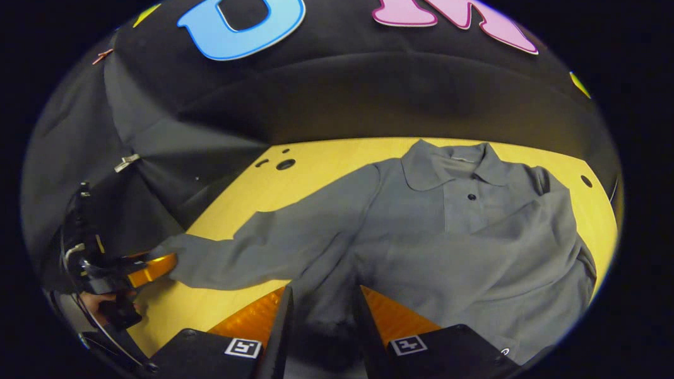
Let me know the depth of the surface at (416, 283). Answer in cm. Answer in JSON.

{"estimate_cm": 19.0}

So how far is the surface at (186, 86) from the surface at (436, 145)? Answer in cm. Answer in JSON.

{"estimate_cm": 73.4}

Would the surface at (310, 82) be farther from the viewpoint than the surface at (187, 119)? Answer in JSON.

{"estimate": false}

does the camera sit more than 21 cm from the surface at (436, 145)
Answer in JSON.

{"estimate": true}

